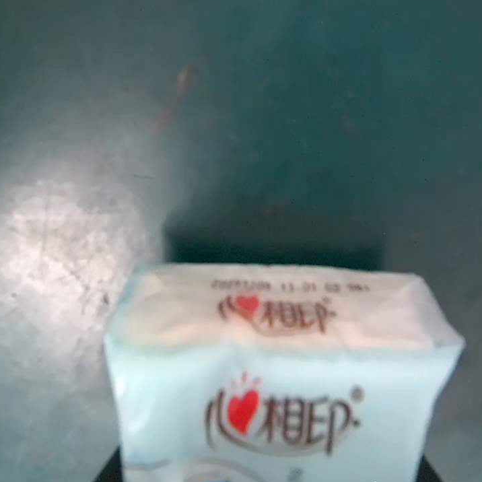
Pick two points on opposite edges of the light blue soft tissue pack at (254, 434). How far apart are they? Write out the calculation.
True size ≈ 4.3 cm
Endpoints: (120, 434), (425, 434)
Size in pixels = 425 − 120 = 305 px
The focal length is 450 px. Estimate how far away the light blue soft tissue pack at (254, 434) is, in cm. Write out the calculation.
Distance from the camera = focal length × true size / size in pixels = 450 × 4.3 / 305 = 6.3 cm
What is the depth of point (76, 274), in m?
0.094
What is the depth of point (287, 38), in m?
0.084
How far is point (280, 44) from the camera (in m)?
0.084
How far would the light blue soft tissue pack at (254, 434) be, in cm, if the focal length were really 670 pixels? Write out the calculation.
Distance from the camera = focal length × true size / size in pixels = 670 × 4.3 / 305 = 9.4 cm
